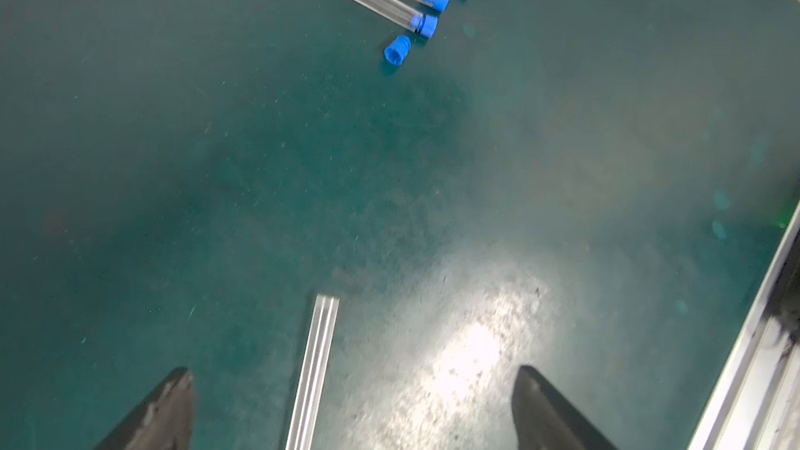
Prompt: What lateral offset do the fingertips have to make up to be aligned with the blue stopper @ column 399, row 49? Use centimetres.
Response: Estimate: 3.9 centimetres right.

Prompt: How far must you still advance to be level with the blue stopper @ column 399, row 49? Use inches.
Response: Looks like 10.3 inches.

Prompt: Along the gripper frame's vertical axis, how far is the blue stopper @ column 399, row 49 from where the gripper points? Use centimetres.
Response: You'd move 2.7 centimetres up.

